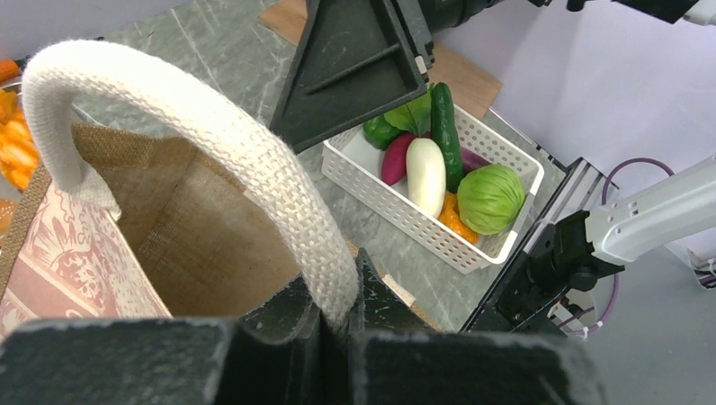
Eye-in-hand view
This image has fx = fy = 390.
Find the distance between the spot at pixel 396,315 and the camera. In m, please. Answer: Approx. 0.082 meters
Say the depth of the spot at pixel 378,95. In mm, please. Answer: Approx. 187 millimeters
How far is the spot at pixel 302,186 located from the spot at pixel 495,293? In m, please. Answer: Approx. 0.563 meters
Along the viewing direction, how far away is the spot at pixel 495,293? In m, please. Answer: Approx. 0.579 meters
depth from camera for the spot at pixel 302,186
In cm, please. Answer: Approx. 7.9 centimeters
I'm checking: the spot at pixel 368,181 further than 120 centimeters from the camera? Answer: No
